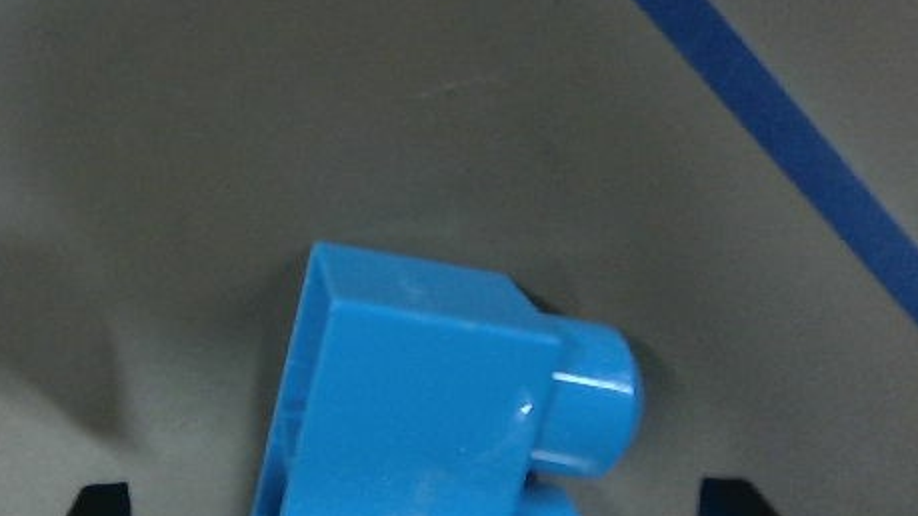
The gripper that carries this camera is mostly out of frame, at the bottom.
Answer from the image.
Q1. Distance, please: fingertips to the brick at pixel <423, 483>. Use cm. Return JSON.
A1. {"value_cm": 1.9}

